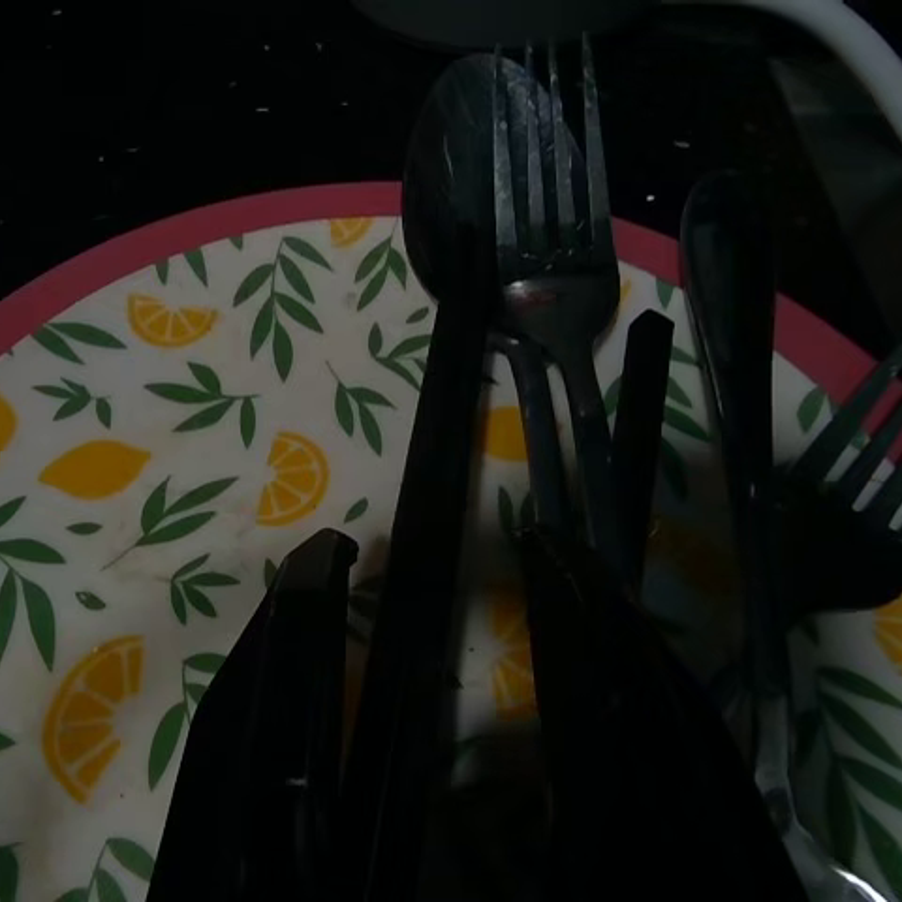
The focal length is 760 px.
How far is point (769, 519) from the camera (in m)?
0.132
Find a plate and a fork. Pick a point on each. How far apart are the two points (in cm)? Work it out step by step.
Plate: pixel (36, 549), depth: about 14.1 cm
Fork: pixel (559, 273), depth: about 15.2 cm
Offset across the image: about 11.4 cm
Depth offset = 15.2 - 14.1 = 1.1 cm
Distance = sqrt(offset across the image^2 + depth offset^2) = sqrt(11.4^2 + 1.1^2) = 11.5 cm
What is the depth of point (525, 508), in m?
0.136
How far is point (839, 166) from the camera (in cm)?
24.3
